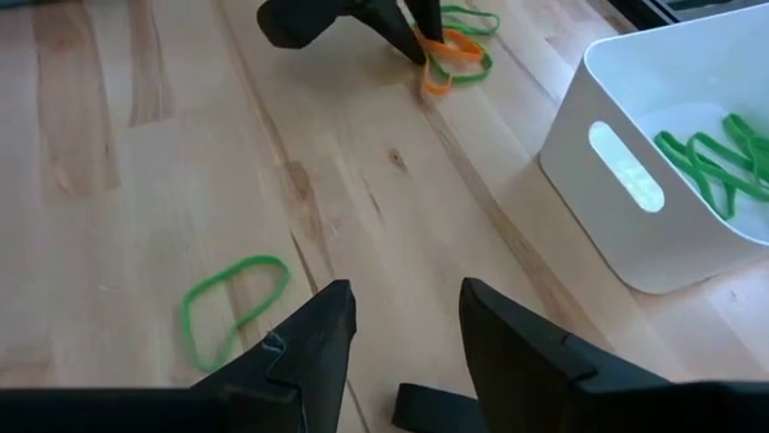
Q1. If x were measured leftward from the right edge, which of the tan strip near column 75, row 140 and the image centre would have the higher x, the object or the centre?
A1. The object

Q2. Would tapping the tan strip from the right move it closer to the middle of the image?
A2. No

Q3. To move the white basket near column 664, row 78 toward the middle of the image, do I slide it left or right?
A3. Left

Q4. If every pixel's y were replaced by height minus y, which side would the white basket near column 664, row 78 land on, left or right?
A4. Right

